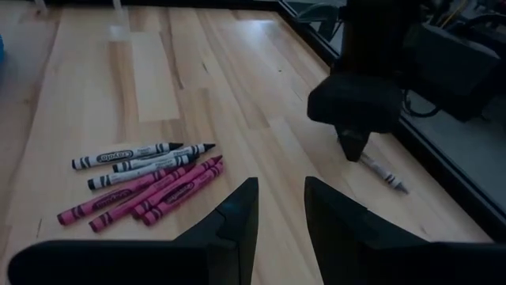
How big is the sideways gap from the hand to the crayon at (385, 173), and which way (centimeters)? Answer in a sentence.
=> Lining my fingers up with the crayon at (385, 173) takes a sideways move of 12.7cm to the right.
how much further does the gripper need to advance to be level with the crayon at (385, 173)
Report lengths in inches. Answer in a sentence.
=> The approach depth from the fingertips to the crayon at (385, 173) is about 5.9in.
